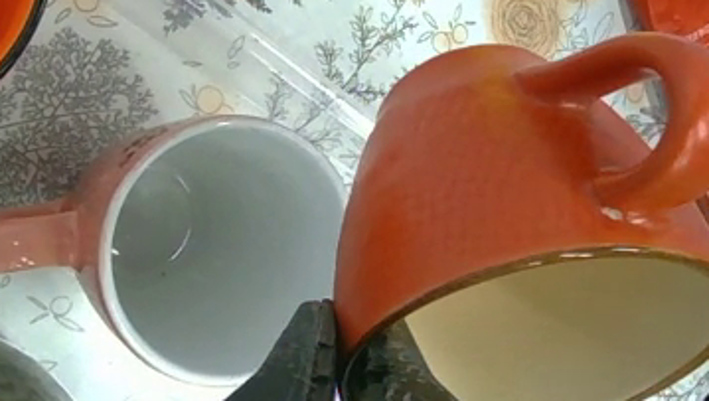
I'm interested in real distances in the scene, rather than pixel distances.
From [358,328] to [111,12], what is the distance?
0.645ft

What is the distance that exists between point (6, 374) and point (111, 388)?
0.272ft

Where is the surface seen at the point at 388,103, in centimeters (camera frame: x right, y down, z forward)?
(0.6, -1.7, 14.7)

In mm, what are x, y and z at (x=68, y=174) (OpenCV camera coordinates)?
(-94, -8, 279)

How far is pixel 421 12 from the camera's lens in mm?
347

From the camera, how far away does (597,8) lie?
0.398 meters

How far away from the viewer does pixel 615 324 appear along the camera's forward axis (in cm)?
15.1

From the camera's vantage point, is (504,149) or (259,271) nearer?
(504,149)

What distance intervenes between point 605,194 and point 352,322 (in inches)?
1.59

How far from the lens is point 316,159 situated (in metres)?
0.222

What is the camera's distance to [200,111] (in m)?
0.300

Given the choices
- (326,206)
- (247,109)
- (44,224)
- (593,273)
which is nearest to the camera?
(593,273)

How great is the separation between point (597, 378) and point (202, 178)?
0.520 ft

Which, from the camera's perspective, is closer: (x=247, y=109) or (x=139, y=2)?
(x=139, y=2)

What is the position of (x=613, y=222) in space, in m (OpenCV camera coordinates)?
(0.035, 0.003, 0.116)

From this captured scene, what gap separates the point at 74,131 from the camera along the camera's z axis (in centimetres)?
27.9

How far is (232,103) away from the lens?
1.007ft

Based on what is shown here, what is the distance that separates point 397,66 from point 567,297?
203mm

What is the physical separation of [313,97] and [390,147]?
192 mm

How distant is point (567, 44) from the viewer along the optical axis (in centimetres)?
39.0

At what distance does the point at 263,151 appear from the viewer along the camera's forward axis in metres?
0.223

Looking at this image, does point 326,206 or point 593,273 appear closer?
point 593,273

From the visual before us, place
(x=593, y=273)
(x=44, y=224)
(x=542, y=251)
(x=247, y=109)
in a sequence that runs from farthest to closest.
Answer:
(x=247, y=109), (x=44, y=224), (x=593, y=273), (x=542, y=251)
